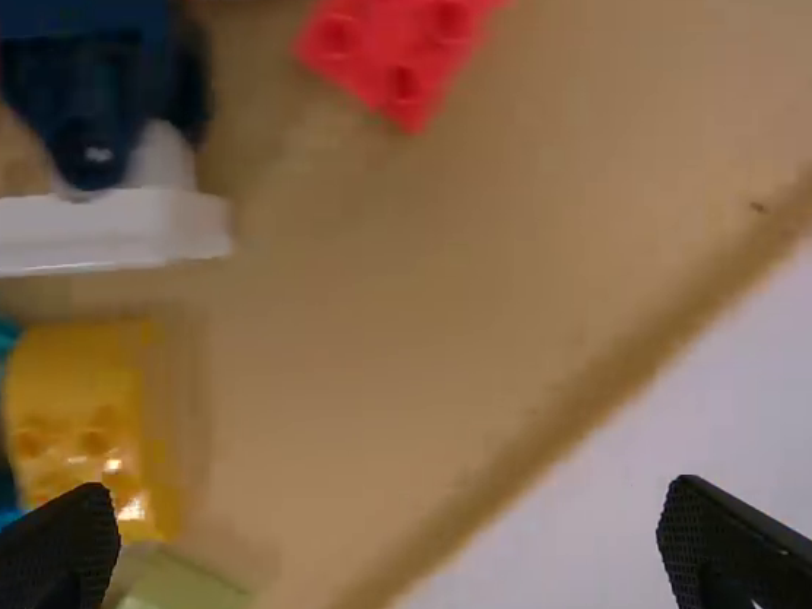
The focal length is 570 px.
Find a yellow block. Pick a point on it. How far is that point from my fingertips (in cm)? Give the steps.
Where the fingertips would meet: at (390, 511), depth ≈ 9.5 cm
Yellow block: at (75, 411), depth ≈ 13.7 cm
Ahead = object depth − fingertip depth = 13.7 − 9.5 = 4.2 cm
Right of the fingertips ≈ -7.6 cm
Down from the fingertips ≈ -0.9 cm
Distance = √(ahead² + right² + down²) = √(4.2² + (-7.6)² + (-0.9)²) = 8.7 cm
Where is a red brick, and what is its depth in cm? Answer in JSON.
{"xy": [406, 22], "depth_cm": 12.1}
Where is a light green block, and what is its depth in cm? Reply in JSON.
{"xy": [177, 606], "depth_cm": 15.8}
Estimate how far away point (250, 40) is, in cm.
13.5
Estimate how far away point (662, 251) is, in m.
0.143
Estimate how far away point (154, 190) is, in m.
0.107
